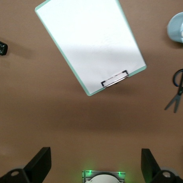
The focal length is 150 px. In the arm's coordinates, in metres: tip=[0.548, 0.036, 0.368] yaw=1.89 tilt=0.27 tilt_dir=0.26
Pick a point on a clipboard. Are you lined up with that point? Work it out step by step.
Clipboard: at (91, 44)
Where the gripper would land: (104, 71)
Offset right in the image ≈ -0.041 m
Offset up in the image ≈ 0.087 m
Image right, in the arm's axes = (cos(yaw), sin(yaw)) = (cos(1.89), sin(1.89)) = (-0.314, 0.949)
Image up, in the arm's axes = (-sin(yaw), cos(yaw)) = (-0.949, -0.314)
Move = offset right × image right + offset up × image up = -0.041 × (-0.314, 0.949) + 0.087 × (-0.949, -0.314) = (-0.070, -0.066) m
New position = tip + move = (0.548, 0.036) + (-0.070, -0.066) = (0.478, -0.030) m
Distance to move = √((-0.070)² + (-0.066)²) = 0.096 m
Lined up (within 0.02 m)? 0.096 ≥ 0.02, so no
